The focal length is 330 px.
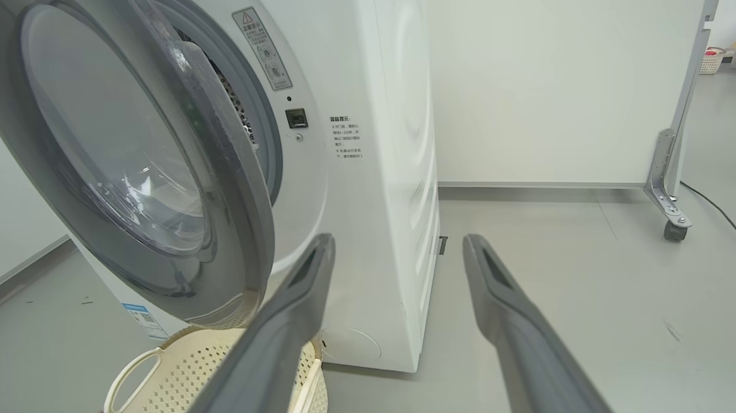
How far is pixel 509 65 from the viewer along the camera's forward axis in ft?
2.536

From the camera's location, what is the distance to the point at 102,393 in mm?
602

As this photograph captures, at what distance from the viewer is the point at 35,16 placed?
13.62 inches

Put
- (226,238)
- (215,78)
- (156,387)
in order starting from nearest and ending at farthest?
(215,78) → (226,238) → (156,387)

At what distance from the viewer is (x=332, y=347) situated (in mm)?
541

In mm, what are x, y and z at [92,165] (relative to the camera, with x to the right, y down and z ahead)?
(-382, -56, 474)

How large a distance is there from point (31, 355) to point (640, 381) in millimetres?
1235

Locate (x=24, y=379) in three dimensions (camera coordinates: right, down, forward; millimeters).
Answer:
(-731, 364, 663)

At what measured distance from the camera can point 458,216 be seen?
97.2 centimetres

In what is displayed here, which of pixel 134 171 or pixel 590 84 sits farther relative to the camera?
pixel 590 84

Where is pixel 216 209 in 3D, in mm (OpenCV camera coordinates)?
(-125, 3, 280)

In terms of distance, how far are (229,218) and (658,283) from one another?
804mm

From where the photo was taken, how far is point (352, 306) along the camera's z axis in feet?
1.545

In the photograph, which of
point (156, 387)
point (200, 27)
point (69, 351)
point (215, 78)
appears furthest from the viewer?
point (69, 351)

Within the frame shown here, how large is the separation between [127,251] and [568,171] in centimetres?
97.5

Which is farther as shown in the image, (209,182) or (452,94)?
(452,94)

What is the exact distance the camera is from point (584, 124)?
0.786 meters

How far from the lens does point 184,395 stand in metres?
0.525

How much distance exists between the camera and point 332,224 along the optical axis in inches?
15.92

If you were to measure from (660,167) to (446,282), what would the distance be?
0.620m

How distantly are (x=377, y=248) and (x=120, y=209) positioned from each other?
14.89 inches

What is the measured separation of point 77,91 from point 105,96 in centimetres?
3.1

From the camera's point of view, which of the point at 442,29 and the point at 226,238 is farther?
the point at 442,29
